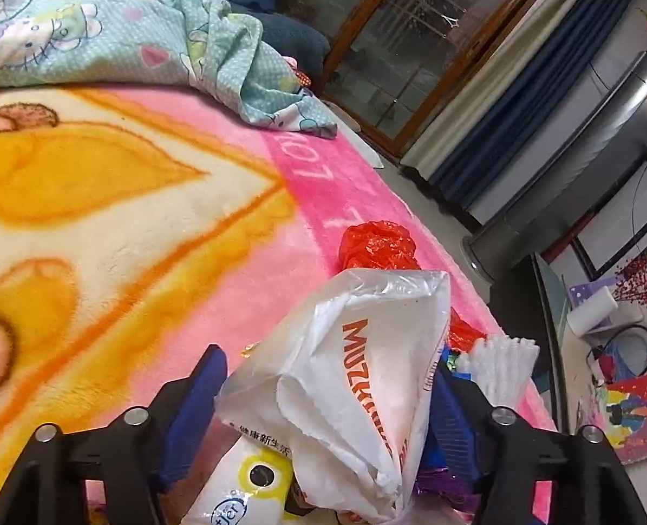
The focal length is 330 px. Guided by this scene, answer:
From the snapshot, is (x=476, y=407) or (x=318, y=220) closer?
(x=476, y=407)

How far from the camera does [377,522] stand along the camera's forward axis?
3.10 inches

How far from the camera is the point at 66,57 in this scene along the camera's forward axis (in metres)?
0.192

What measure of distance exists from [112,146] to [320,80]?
234.8 cm

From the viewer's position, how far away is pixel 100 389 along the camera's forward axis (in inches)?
4.31

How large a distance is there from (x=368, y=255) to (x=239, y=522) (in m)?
0.165

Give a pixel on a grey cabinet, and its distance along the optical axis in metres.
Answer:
(581, 153), 1.310 metres

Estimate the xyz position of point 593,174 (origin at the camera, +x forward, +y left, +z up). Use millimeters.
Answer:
(1311, -1452, 480)

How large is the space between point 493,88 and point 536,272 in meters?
1.148

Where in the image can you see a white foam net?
(501,364)

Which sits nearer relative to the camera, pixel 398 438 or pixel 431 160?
pixel 398 438

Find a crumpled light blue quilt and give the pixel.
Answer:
(62, 28)

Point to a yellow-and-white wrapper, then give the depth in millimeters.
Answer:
[257, 505], 87 millimeters

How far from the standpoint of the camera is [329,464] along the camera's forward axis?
0.265 feet

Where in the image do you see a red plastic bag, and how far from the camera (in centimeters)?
(379, 245), 21.3 centimeters

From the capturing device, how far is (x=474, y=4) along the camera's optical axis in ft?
5.206

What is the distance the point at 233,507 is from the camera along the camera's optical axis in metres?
0.083

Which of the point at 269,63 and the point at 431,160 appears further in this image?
the point at 431,160

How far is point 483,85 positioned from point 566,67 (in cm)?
57.3

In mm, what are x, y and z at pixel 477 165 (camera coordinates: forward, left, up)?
(1794, -923, 588)

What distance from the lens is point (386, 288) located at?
93 millimetres

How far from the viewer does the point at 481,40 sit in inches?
64.97
